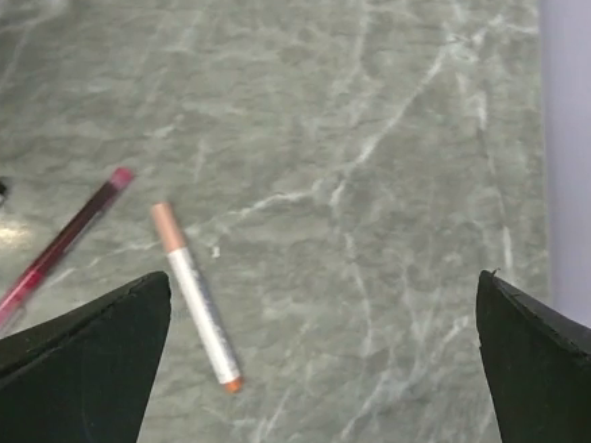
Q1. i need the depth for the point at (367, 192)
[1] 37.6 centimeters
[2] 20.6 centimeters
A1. 1

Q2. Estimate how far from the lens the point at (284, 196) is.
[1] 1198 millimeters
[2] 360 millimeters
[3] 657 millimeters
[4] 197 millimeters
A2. 2

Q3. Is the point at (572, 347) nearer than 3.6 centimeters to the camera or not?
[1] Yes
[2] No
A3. 2

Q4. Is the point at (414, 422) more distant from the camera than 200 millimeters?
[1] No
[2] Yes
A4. 2

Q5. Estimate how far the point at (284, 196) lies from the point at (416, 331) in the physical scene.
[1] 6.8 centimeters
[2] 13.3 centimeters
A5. 2

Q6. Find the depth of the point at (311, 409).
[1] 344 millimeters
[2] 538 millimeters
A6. 1

